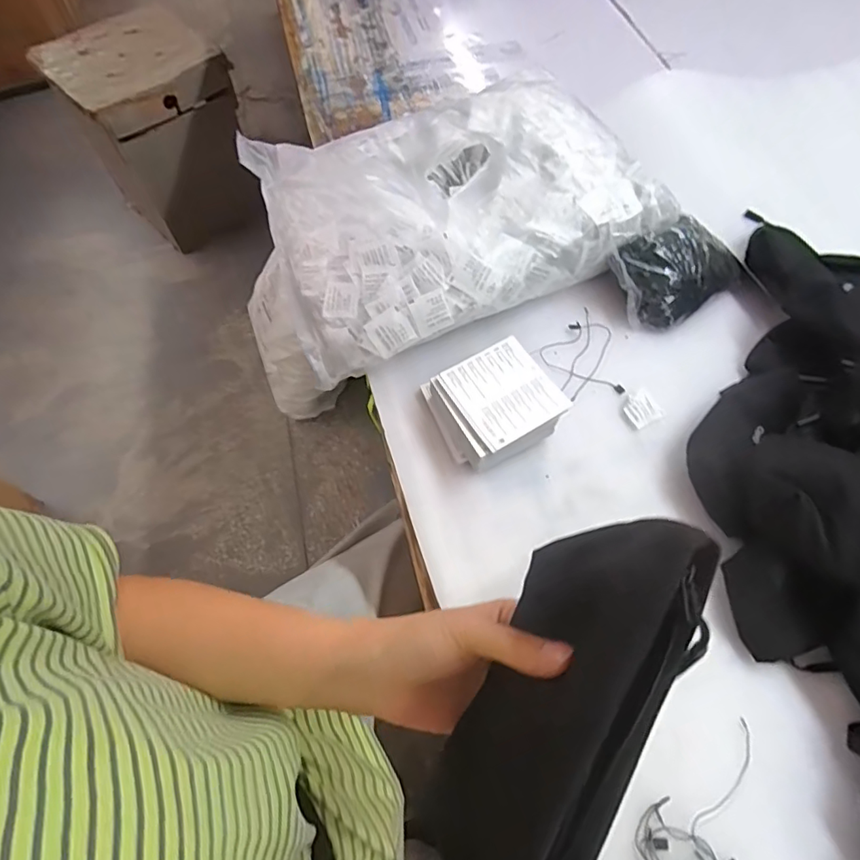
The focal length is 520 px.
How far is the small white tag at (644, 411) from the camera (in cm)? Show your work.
Opposite edges: (626, 393), (645, 428)
Actual size ≈ 4.2 cm
Size in the image = sqrt((645 - 626)^2 + (428 - 393)^2) = 40 px
Depth = focal length * actual size / size in the image = 520 * 4.2 / 40 = 54.6 cm
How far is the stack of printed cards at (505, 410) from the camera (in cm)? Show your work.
Opposite edges: (441, 434), (549, 377)
Actual size ≈ 12.4 cm
Size in the image = sqrt((549 - 441)^2 + (434 - 377)^2) = 122 px
Depth = focal length * actual size / size in the image = 520 * 12.4 / 122 = 52.9 cm
